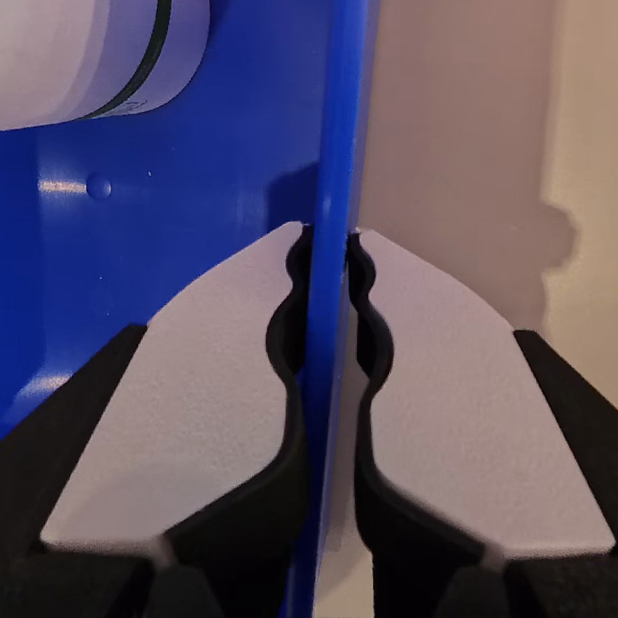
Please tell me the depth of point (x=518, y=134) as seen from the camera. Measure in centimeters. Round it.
17 centimetres
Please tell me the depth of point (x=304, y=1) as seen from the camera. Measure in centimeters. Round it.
16 centimetres
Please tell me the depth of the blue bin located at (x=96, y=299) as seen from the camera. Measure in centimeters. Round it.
22 centimetres
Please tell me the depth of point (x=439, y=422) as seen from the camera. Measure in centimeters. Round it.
8 centimetres
